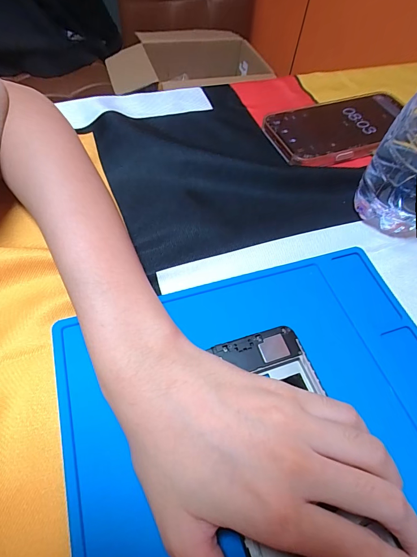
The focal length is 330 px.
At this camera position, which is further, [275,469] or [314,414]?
[314,414]

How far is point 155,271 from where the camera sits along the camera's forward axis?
23.2 centimetres

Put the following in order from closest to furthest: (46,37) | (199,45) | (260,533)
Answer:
(260,533) → (199,45) → (46,37)

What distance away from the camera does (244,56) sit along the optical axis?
0.954 m

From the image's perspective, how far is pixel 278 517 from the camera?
0.409 ft

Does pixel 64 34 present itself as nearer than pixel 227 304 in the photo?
No

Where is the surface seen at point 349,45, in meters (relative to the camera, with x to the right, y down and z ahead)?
(0.431, -0.710, 1.007)

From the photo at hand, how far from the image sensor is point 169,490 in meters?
0.142

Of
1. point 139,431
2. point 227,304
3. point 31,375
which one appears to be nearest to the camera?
point 139,431

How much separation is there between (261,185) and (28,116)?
0.186m

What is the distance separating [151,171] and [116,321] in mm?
167

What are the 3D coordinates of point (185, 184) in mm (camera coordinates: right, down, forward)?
(-20, -80, 283)

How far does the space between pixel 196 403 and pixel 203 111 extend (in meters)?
0.316

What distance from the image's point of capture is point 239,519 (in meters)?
0.130

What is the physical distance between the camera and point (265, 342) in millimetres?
202

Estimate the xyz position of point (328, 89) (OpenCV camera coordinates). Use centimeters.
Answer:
(14.6, -23.1, 40.2)

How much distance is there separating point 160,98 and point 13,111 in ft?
0.574

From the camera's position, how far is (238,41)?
91.8cm

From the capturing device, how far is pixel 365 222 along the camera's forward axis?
279mm

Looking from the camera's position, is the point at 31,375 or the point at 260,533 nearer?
the point at 260,533

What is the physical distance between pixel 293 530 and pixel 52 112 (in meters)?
0.300

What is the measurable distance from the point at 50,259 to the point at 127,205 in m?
0.077

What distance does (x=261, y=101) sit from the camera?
1.248ft
